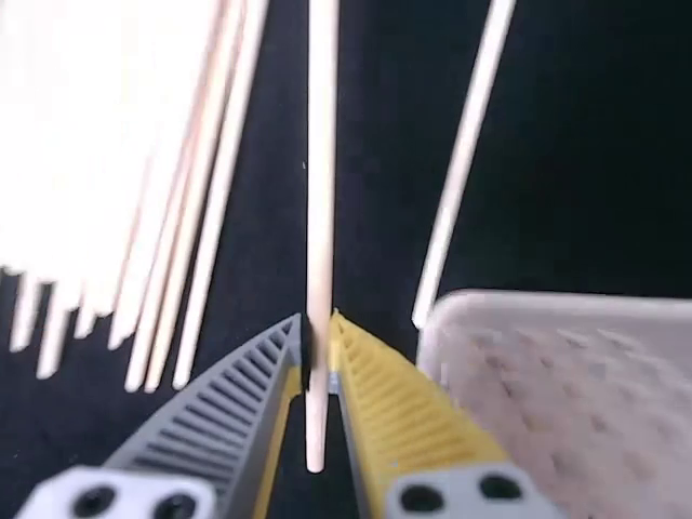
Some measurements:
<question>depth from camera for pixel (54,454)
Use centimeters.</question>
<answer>Close to 21.5 cm.</answer>
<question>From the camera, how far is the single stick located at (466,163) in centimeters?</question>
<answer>17.7 cm.</answer>
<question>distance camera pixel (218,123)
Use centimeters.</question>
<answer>Roughly 17.0 cm from the viewpoint.</answer>
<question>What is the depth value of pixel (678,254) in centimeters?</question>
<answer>Its depth is about 19.1 cm.</answer>
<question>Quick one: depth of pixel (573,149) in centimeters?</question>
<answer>Around 17.6 cm.</answer>
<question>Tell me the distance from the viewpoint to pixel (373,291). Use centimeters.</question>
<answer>Maybe 19.3 cm.</answer>
